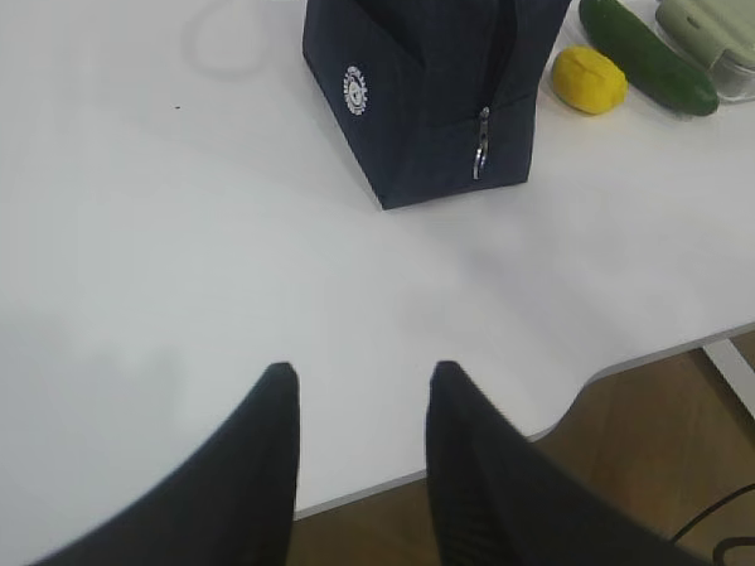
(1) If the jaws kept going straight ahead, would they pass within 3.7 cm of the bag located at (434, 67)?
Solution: no
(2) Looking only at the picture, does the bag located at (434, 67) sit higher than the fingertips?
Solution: yes
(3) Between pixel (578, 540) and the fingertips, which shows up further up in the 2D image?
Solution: the fingertips
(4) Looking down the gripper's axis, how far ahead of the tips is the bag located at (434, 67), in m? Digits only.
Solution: 0.288
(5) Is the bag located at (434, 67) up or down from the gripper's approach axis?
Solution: up
